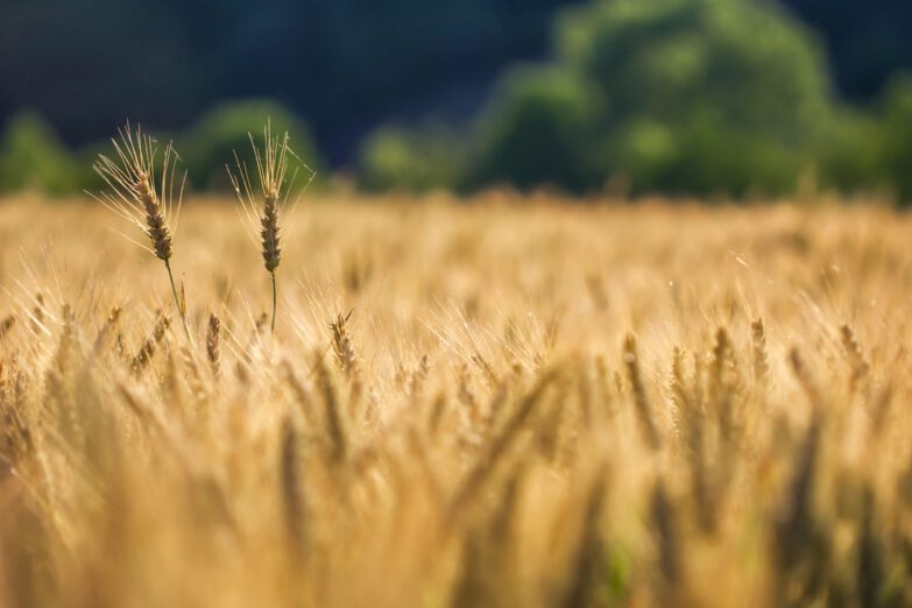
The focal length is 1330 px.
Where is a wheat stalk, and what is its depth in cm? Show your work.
Location: (147, 195)
Opposite edges: (125, 127), (190, 343)
Size in the image = √((190 - 125)² + (343 - 127)²) = 226 px
Actual size ≈ 19.0 cm
Depth = focal length × actual size / size in the image = 1330 × 19.0 / 226 = 111.8 cm
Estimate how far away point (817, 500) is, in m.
0.704
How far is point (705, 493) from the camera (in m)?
0.739
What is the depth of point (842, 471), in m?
0.725
